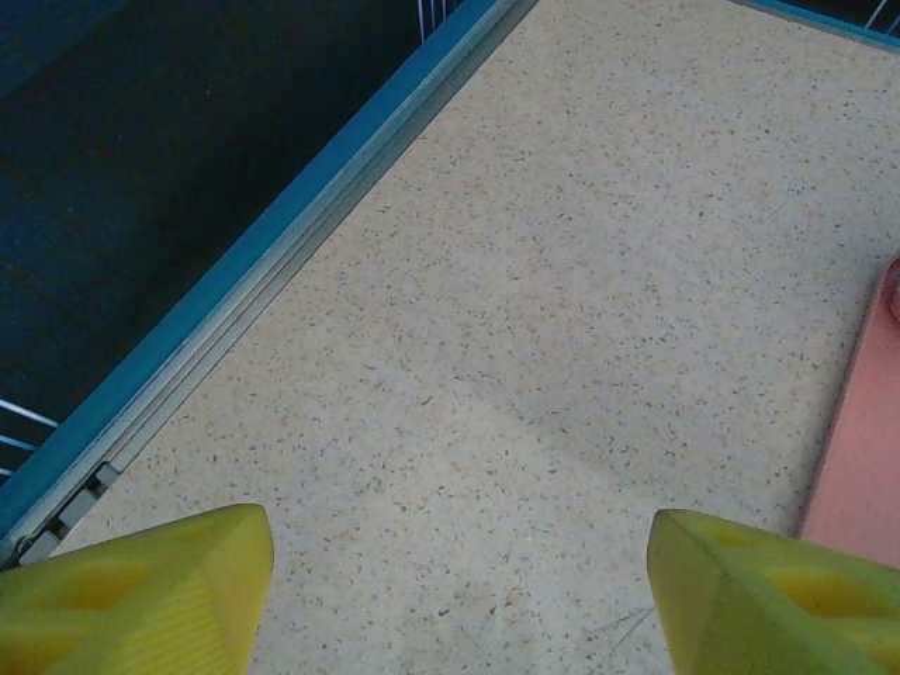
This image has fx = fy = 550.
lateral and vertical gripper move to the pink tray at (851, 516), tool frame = 22 centimeters to the right; 15 centimeters down
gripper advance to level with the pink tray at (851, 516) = 16 centimeters
